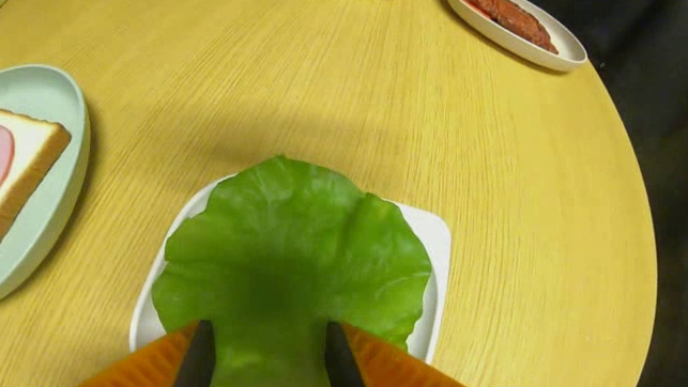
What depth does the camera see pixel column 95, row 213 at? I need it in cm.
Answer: 17
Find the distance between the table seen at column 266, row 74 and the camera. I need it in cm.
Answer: 25
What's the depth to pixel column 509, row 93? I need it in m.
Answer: 0.29
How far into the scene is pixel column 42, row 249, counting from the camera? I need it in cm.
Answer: 12
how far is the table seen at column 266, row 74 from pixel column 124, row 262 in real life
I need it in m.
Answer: 0.18
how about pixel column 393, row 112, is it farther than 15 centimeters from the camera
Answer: yes
